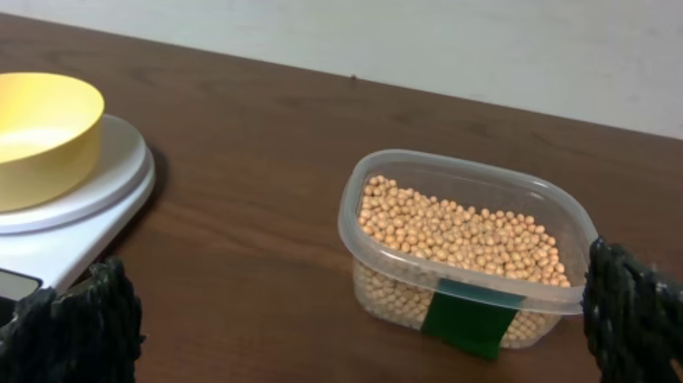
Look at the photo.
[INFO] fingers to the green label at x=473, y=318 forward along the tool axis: 12 centimetres
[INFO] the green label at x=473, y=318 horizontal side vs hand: Right
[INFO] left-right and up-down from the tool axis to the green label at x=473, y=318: Right by 7 centimetres, down by 13 centimetres
